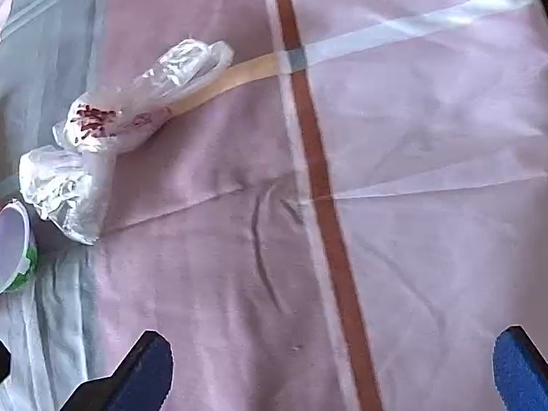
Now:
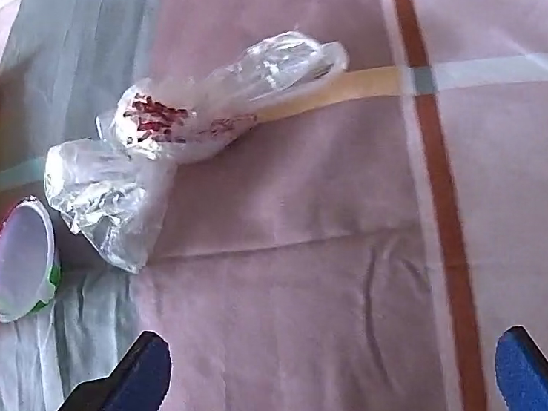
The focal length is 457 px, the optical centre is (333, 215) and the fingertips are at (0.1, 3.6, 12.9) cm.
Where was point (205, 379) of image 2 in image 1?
[142, 319]
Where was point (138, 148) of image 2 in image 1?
[84, 145]
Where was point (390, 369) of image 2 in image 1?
[277, 291]
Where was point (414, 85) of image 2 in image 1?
[290, 65]
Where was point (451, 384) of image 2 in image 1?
[328, 300]
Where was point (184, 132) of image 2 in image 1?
[114, 127]
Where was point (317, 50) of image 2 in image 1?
[205, 50]
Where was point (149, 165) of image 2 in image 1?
[92, 157]
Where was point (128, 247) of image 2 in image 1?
[84, 223]
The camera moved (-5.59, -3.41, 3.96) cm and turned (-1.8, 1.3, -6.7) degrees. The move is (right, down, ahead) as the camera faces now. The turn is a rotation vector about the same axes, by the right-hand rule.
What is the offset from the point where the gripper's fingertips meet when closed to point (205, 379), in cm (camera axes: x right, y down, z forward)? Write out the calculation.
In image 1: (142, 319)
Lens distortion: significant, but it mostly cancels in the depth
With the camera's turn undone = (142, 319) rotated by (1.8, -1.3, 6.7) degrees = (121, 281)
Shift in y = 281 - 379 = -98 px
Pixels from centre = 281 - 215 = 66 px
Depth = (focal length × move down - pixels from centre × move ahead) / shift = (457 × (-3.41) - 66 × 3.96) / (-98) = (-1558.37 - 261.36) / (-98) = -1819.73 / (-98) = 18.6 cm
Right of the camera ≈ -5.6 cm
Down from the camera ≈ 7.2 cm
From the fingertips = (right, down, depth) - fingertips = (-5.6, 7.2, 18.6) - (0.1, 3.6, 12.9) = (-5.7, 3.6, 5.7) cm
Between the fingers? no
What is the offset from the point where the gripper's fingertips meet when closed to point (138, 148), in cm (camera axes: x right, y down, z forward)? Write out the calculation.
In image 1: (84, 145)
Lens distortion: too large to triangulate
Estimated depth ≈ 18.6 cm
Right of the camera ≈ -8.5 cm
Down from the camera ≈ -2.9 cm
From the fingertips = (right, down, depth) - fingertips = (-8.5, -2.9, 18.6) - (0.1, 3.6, 12.9) = (-8.6, -6.5, 5.7) cm
Between the fingers? no
